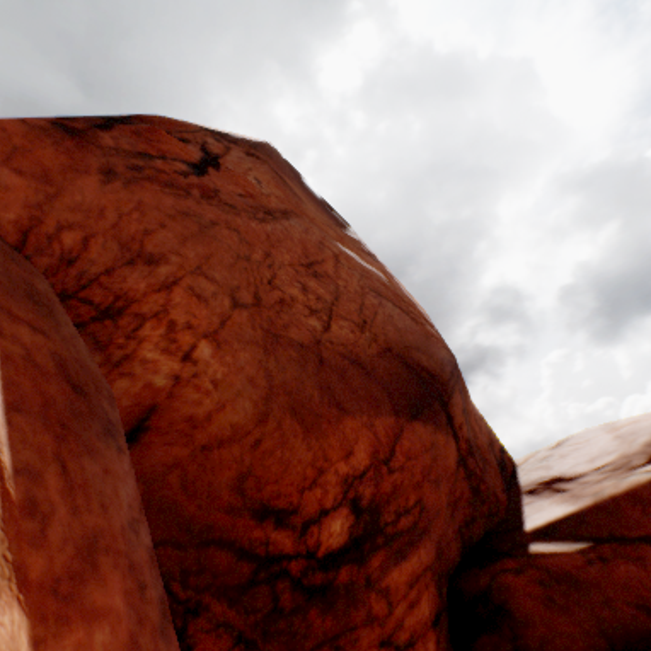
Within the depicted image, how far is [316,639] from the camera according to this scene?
725 centimetres

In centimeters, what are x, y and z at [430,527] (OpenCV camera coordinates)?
(160, 312, 862)

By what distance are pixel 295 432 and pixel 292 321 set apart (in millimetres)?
1958

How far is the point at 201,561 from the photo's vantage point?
6.82m

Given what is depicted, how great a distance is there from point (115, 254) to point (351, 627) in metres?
5.87

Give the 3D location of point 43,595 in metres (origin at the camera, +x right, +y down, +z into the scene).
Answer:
(-1.25, 1.19, 2.36)

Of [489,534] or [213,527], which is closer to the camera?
[213,527]

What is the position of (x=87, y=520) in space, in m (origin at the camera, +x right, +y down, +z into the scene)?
(-1.38, 1.12, 3.08)

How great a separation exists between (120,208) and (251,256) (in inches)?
87.5

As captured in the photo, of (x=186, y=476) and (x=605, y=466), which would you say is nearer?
(x=186, y=476)

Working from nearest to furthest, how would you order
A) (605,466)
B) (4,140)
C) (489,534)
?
(4,140) < (489,534) < (605,466)

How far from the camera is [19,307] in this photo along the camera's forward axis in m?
3.44

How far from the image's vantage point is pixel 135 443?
21.8 feet

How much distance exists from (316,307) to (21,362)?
6.14m

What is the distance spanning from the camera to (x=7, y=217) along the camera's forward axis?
676cm

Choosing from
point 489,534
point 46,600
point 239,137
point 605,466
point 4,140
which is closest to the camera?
point 46,600

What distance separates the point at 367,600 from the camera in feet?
24.3

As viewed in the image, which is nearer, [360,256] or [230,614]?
[230,614]

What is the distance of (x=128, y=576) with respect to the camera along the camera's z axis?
3293mm

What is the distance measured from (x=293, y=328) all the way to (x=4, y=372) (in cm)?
564

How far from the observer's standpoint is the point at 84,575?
2789 millimetres

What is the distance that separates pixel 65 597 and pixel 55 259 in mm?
5151

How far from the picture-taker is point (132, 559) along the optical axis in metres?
3.46
